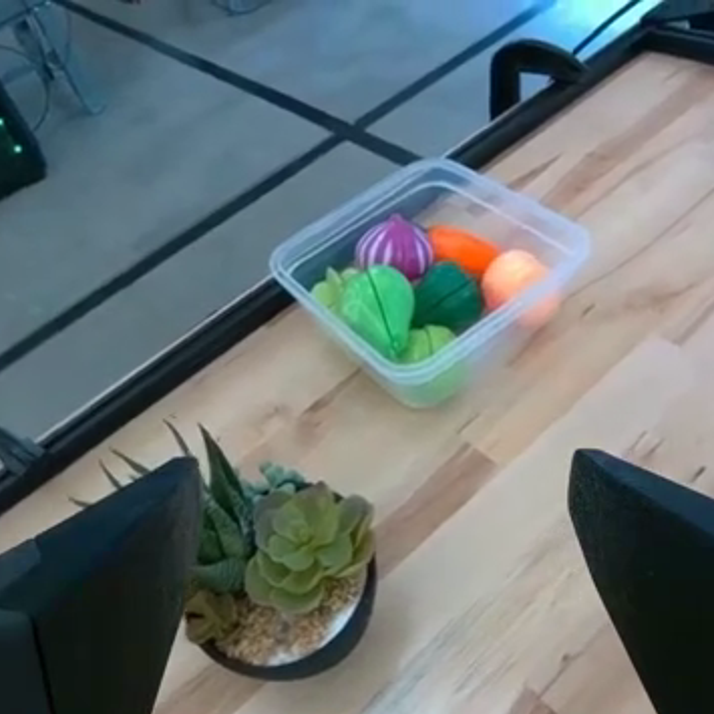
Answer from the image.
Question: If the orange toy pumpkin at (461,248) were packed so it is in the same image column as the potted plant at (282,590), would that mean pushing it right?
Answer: no

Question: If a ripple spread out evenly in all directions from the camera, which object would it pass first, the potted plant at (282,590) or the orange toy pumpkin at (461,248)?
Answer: the potted plant

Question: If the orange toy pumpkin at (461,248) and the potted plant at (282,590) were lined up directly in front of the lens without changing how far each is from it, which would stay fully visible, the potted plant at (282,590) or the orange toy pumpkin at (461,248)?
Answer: the potted plant

